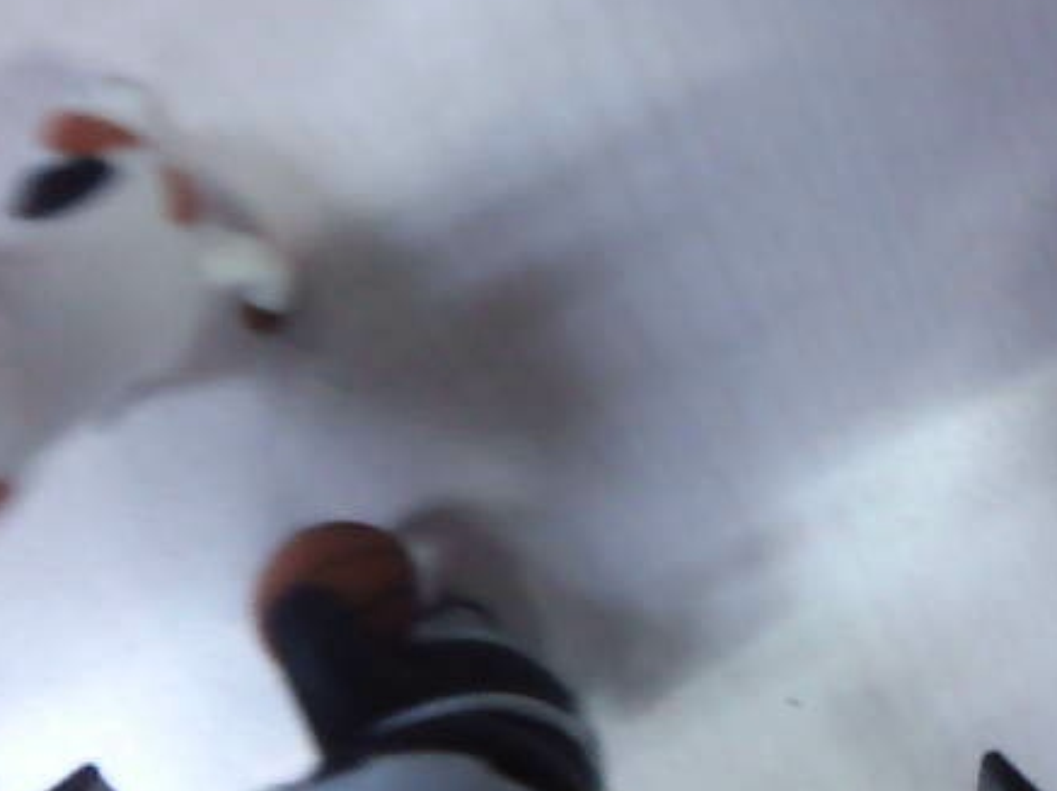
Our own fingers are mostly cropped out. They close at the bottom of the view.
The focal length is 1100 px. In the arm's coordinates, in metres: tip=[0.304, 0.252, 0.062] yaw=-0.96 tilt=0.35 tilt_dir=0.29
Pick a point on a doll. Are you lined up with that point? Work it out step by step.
Doll: at (439, 787)
Going straight down, the gripper lands at: (554, 772)
Gap right in the image ≈ -0.008 m
Gap up in the image ≈ 0.011 m
Image right, in the arm's axes = (cos(yaw), sin(yaw)) = (cos(-0.96), sin(-0.96)) = (0.574, -0.819)
Image up, in the arm's axes = (-sin(yaw), cos(yaw)) = (0.819, 0.574)
Move = gap right × image right + gap up × image up = -0.008 × (0.574, -0.819) + 0.011 × (0.819, 0.574) = (0.004, 0.013) m
Goal = tip + move = (0.304, 0.252) + (0.004, 0.013) = (0.308, 0.265) m
Distance to move = √(0.004² + 0.013²) = 0.014 m
Lined up (within 0.02 m)? 0.014 < 0.02, so yes
